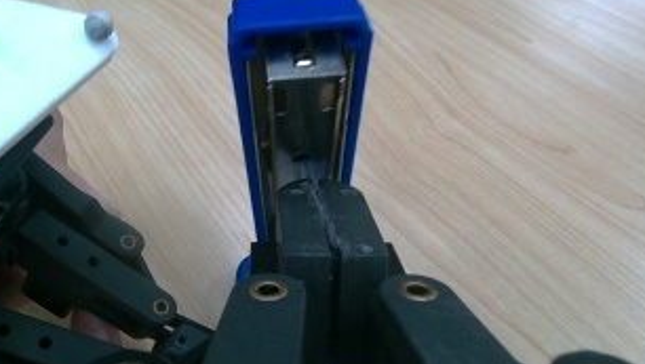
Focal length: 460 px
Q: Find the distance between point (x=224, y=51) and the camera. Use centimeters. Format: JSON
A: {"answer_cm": 29.1}
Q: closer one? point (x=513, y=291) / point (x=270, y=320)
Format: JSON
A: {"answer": "point (x=270, y=320)"}
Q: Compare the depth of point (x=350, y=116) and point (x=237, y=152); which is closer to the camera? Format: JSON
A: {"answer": "point (x=350, y=116)"}
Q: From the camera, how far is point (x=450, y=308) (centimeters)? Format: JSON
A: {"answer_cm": 6.8}
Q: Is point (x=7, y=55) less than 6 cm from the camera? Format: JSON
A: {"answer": false}
